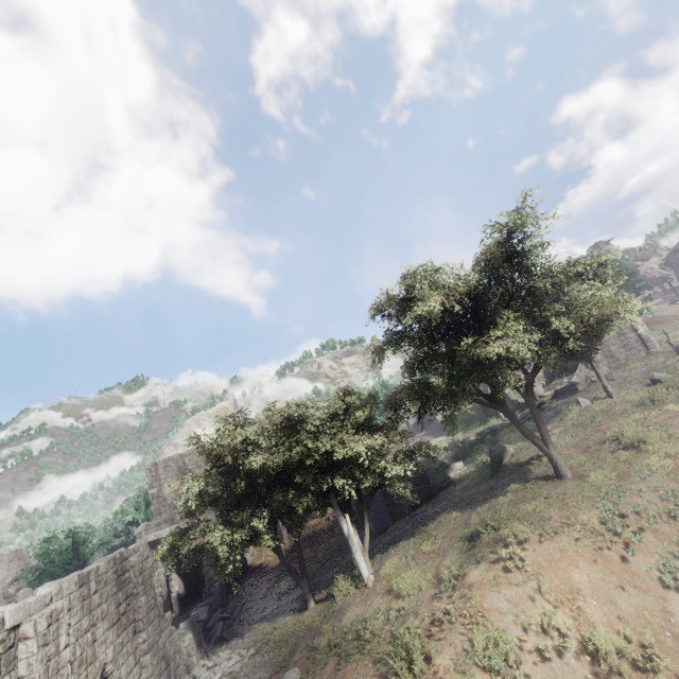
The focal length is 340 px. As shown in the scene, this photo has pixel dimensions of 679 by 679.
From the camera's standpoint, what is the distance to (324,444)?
14773mm

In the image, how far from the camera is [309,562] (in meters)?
23.4

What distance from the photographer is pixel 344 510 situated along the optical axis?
16.2 m

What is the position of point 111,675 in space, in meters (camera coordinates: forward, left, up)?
(10.69, 7.16, -10.57)

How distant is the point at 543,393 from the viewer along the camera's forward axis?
33.2m

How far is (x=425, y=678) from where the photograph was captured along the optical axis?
823 cm

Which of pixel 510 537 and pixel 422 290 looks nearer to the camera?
pixel 510 537

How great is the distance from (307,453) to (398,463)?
4.66 meters

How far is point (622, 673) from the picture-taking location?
8.34 meters

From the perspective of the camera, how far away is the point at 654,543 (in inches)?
422

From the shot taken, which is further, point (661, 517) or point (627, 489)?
point (627, 489)

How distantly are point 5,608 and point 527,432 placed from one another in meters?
18.6

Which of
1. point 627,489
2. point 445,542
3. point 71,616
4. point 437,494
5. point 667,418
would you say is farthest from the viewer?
point 437,494

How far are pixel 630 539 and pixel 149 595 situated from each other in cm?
1749

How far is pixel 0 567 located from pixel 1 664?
66549mm

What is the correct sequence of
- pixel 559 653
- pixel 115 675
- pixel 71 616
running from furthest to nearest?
pixel 115 675, pixel 71 616, pixel 559 653

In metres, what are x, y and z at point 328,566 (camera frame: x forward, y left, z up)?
(21.28, 0.70, -14.20)

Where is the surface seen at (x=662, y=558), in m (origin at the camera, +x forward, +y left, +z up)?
(10.33, -9.83, -6.66)

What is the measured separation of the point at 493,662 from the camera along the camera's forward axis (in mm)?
8289

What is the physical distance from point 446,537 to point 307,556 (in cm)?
1330

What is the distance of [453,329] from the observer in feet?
50.4

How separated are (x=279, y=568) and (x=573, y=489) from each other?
20.5m

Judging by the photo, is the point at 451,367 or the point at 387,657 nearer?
the point at 387,657
